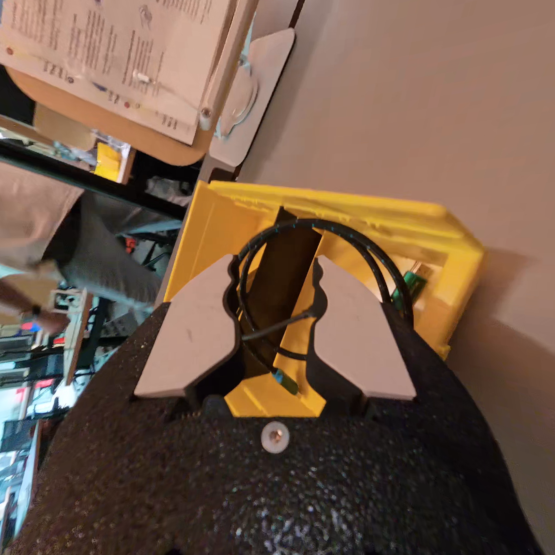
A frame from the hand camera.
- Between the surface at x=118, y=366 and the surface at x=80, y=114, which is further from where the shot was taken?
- The surface at x=80, y=114 is further away.
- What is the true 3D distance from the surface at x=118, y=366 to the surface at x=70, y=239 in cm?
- Estimated: 114.7 cm.
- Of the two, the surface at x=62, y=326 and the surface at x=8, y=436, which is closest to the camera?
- The surface at x=62, y=326, it seems.
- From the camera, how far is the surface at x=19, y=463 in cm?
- Looks like 288.0 cm.
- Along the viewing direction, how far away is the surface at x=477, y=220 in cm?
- Roughly 17.8 cm from the viewpoint.
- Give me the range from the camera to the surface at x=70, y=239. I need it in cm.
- The camera is 90.8 cm from the surface at x=70, y=239.
